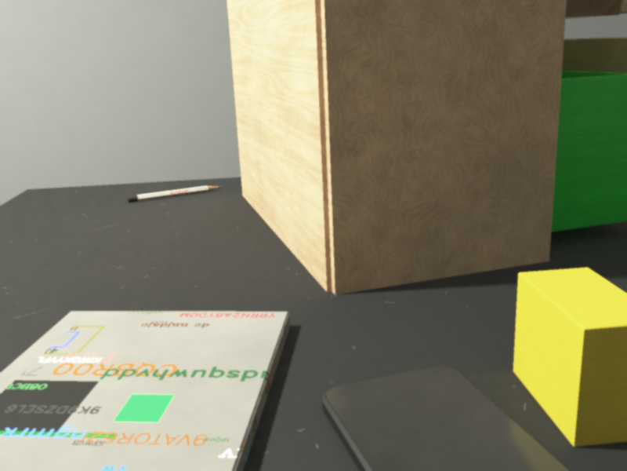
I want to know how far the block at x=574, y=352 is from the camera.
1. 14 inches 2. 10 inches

2

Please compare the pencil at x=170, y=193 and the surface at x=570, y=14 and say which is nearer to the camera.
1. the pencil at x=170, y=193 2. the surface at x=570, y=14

2

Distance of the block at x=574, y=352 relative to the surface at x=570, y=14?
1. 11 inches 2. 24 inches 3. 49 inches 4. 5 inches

1

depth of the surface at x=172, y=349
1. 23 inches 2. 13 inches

2

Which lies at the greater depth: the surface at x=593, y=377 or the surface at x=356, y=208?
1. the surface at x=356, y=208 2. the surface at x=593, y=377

1

